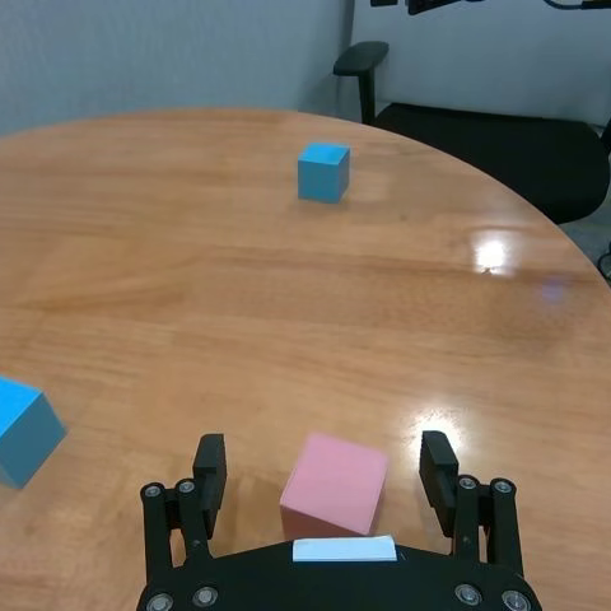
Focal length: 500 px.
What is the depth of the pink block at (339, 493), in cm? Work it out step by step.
Actual span ~ 3.0 cm
Edges: (286, 482), (377, 502)
Apparent span = sqrt((377 - 286)**2 + (502 - 482)**2) = 93 px
Distance = focal length * actual span / apparent span = 500 * 3.0 / 93 = 16.1 cm
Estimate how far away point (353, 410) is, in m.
0.225
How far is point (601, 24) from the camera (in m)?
1.086
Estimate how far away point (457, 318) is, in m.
0.266
